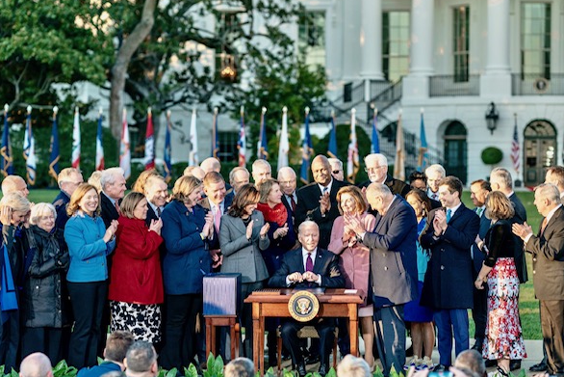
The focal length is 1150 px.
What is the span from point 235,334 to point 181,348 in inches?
23.5

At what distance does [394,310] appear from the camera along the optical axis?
37.5 ft

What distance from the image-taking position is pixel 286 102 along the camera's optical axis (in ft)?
131

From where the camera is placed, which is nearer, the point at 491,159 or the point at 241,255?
the point at 241,255

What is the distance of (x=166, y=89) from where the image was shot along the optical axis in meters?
41.8

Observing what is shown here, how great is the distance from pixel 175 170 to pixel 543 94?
612 inches

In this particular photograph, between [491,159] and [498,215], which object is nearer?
[498,215]

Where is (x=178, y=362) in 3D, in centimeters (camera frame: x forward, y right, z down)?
(1172, -105, 176)

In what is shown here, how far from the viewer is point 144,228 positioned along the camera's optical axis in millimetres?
11450

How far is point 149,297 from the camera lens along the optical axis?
1144 centimetres

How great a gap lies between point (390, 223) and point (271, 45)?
3607 centimetres

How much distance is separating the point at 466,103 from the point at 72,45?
16962mm

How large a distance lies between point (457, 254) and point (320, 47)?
128ft

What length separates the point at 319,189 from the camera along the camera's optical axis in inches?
523

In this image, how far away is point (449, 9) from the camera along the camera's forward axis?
162 feet

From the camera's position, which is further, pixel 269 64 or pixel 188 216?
pixel 269 64

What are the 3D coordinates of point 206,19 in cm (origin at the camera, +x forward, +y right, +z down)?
(4950, -324, -723)

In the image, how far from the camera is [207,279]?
1138cm

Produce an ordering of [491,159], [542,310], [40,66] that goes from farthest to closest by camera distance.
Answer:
[491,159]
[40,66]
[542,310]

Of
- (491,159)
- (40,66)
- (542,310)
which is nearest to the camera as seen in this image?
(542,310)

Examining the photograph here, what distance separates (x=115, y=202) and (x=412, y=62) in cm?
3596

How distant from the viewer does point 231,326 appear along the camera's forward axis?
11475 millimetres

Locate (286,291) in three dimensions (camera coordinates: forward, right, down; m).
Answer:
(11.40, 0.04, 1.02)
